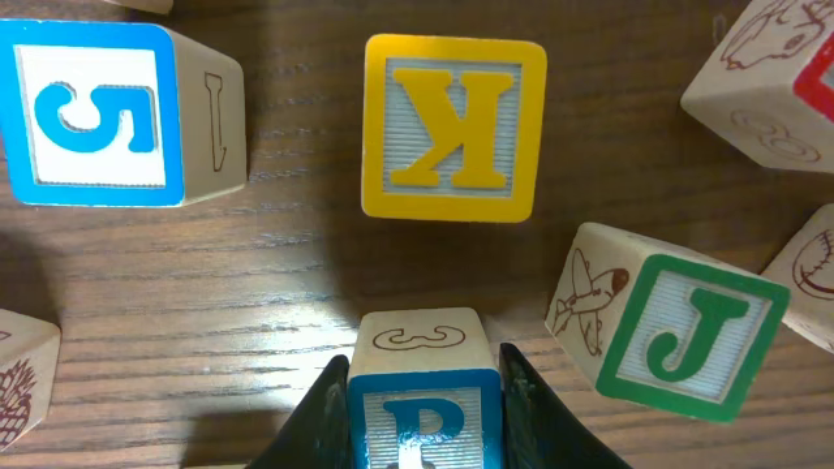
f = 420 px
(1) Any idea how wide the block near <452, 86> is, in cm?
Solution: 3.0 cm
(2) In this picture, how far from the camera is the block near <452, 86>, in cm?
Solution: 7.0 cm
